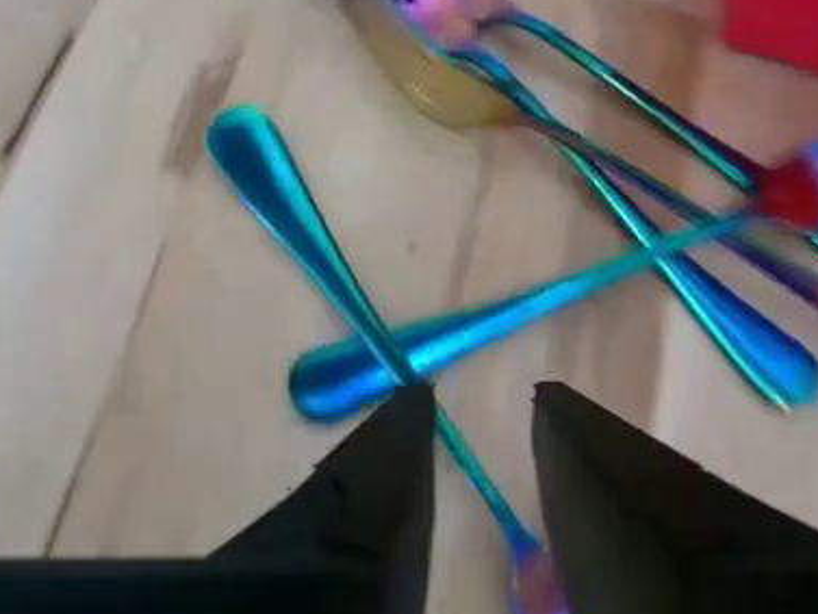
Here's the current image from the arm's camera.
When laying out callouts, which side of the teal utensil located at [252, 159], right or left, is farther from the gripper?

left

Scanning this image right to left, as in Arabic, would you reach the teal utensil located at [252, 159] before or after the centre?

after

